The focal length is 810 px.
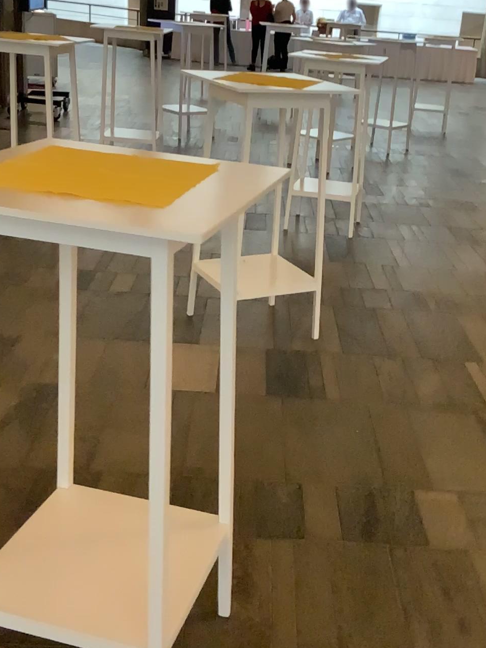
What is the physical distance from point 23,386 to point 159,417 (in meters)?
1.85

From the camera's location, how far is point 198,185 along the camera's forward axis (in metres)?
1.53

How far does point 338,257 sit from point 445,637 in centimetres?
306

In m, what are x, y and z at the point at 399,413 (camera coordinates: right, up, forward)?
(0.63, -0.36, 3.23)

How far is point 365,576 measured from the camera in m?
2.34

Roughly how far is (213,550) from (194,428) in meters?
0.99

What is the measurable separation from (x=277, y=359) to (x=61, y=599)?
6.30 ft

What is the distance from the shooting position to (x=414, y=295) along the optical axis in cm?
445

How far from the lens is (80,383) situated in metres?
3.18

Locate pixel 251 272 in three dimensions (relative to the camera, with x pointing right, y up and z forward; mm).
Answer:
(40, 245, 3869)

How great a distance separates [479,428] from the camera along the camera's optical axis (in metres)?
3.15

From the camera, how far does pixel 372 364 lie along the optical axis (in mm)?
3635

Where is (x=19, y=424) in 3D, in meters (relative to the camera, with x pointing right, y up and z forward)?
(-0.80, -0.36, 2.98)

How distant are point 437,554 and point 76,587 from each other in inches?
44.7

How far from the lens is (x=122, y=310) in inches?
162

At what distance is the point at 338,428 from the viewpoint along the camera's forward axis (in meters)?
3.09

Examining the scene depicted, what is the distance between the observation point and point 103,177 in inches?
61.6
